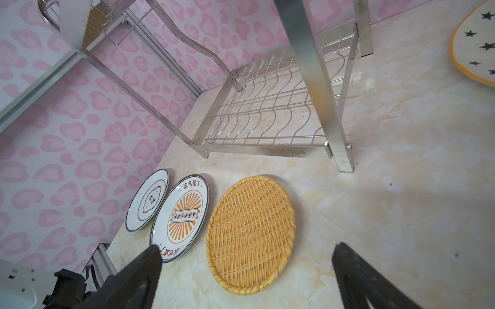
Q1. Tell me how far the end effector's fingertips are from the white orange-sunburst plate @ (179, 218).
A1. My estimate: 40.0 centimetres.

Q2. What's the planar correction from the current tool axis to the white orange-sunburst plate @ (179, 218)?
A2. The gripper should go 17.2 centimetres to the left and 24.5 centimetres down.

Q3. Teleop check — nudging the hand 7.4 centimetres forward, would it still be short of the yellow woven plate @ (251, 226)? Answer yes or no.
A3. Yes.

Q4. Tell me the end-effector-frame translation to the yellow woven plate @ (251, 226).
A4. Using the gripper's own axes, the move from the fingertips to the yellow woven plate @ (251, 226) is 0.9 centimetres to the right, 15.5 centimetres down and 15.9 centimetres forward.

